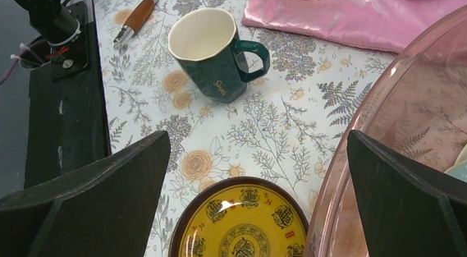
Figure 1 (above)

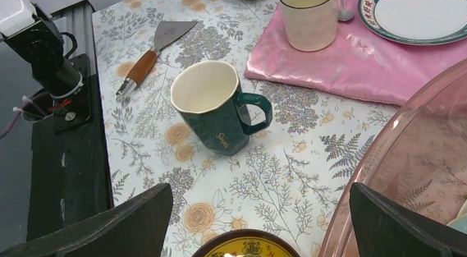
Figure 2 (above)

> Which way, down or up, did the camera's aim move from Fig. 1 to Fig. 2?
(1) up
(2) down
1
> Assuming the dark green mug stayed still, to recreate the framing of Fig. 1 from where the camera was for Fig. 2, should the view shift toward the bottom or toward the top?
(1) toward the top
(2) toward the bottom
2
